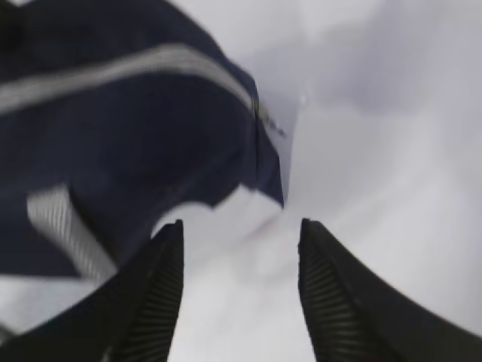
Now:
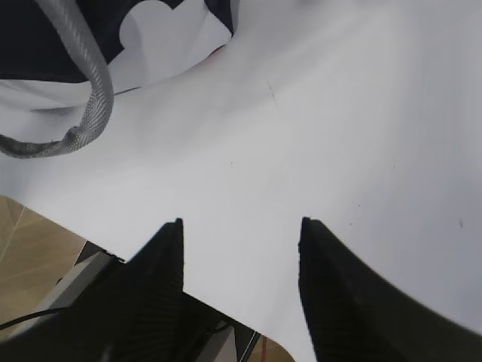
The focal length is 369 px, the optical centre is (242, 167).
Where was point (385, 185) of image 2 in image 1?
out of view
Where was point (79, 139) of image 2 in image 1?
hidden
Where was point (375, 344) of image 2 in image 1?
on the gripper
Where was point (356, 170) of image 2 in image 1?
hidden
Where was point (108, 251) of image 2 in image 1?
out of view
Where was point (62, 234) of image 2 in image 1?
out of view
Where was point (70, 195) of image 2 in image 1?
out of view
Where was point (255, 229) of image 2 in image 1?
out of view
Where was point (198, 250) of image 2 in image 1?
out of view
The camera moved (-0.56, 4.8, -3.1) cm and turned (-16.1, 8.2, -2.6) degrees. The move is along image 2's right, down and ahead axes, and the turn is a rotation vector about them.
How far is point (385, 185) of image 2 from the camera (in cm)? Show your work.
Match in image 1: out of view, so can't triangulate
Estimated depth ≈ 34.3 cm
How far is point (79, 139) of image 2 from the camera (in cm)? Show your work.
Match in image 1: hidden, so can't triangulate
Estimated depth ≈ 26.0 cm
